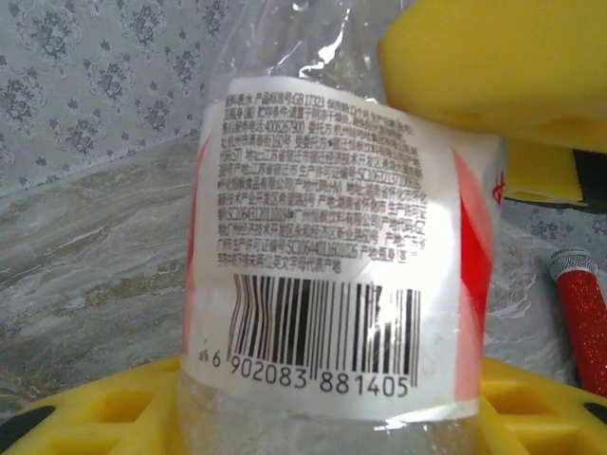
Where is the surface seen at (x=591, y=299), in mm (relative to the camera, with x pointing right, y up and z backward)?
(306, -77, -398)

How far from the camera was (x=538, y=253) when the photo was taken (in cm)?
50.1

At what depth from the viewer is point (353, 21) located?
2.66 inches

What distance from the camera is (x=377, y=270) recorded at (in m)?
0.05

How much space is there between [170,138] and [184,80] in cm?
9.6

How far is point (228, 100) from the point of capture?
6.0cm

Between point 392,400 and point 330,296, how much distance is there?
0.051ft

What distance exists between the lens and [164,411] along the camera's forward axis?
0.204 ft

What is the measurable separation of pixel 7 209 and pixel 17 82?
146 millimetres

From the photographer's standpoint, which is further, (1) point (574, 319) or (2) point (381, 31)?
(1) point (574, 319)

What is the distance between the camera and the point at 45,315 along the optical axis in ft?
1.12

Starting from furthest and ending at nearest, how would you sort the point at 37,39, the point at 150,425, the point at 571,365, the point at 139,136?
the point at 139,136 > the point at 37,39 > the point at 571,365 > the point at 150,425

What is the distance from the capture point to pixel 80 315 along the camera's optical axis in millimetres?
346

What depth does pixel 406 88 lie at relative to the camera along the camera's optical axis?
6.1 cm

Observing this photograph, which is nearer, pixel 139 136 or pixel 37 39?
pixel 37 39

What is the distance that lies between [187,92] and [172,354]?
436 mm

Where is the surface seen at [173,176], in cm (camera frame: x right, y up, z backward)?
(-19.0, 7.2, -52.3)

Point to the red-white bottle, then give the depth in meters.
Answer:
(341, 284), 0.050 meters
